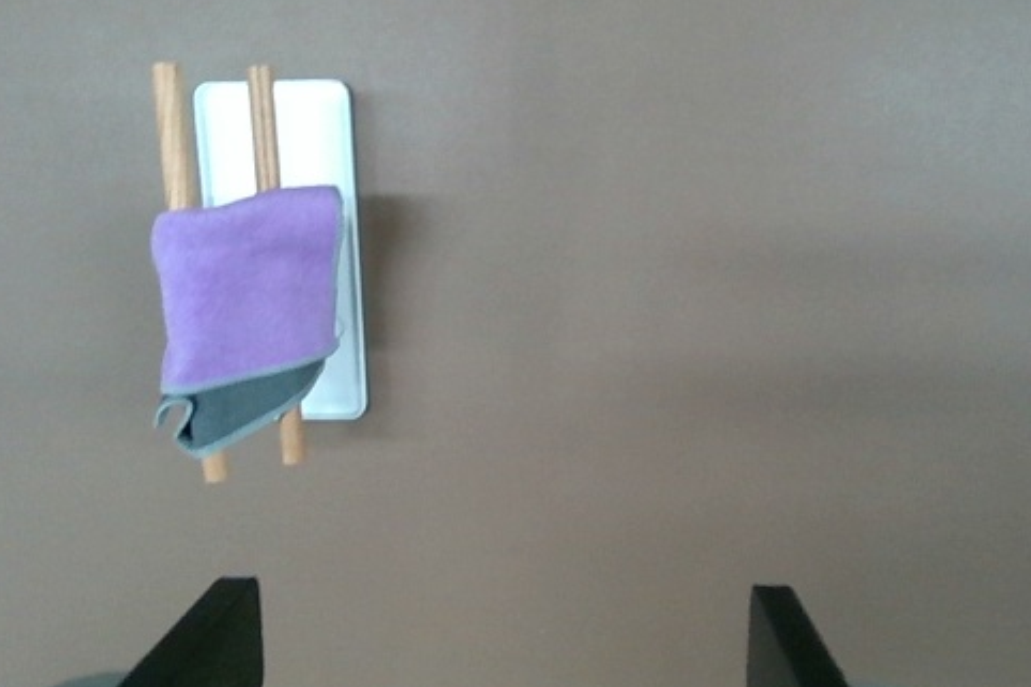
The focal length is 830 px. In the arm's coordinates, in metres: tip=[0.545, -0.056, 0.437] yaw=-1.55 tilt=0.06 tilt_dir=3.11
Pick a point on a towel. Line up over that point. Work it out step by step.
Towel: pixel (249, 287)
Spot straight below the gripper: (548, 312)
Error right in the picture ≈ -0.164 m
Error up in the picture ≈ 0.036 m
Picture right, in the arm's axes = (cos(yaw), sin(yaw)) = (cos(-1.55), sin(-1.55)) = (0.021, -1.000)
Picture up, in the arm's axes = (-sin(yaw), cos(yaw)) = (1.000, 0.021)
Move = error right × picture right + error up × picture up = -0.164 × (0.021, -1.000) + 0.036 × (1.000, 0.021) = (0.033, 0.165) m
Target = tip + move = (0.545, -0.056) + (0.033, 0.165) = (0.578, 0.109) m
Length of the move = √(0.033² + 0.165²) = 0.168 m
Lined up already (within 0.02 m)? 0.168 ≥ 0.02, so no
